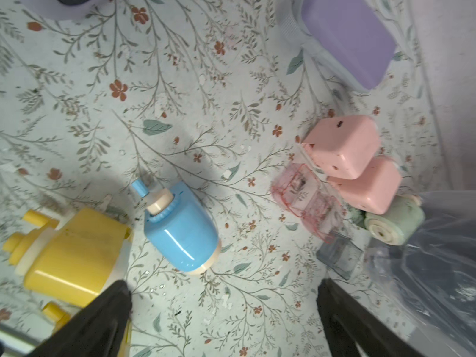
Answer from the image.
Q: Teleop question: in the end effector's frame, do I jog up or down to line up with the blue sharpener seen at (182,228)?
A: down
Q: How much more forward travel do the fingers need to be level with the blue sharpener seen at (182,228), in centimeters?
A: 7.4 centimeters
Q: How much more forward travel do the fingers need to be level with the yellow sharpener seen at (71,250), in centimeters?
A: 5.1 centimeters
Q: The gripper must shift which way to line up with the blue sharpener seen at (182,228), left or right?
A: left
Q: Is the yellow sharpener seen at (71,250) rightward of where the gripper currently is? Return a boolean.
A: false
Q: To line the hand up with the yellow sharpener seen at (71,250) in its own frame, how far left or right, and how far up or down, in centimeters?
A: 12.1 centimeters to the left / 3.0 centimeters down
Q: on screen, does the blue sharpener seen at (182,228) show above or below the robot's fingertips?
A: above
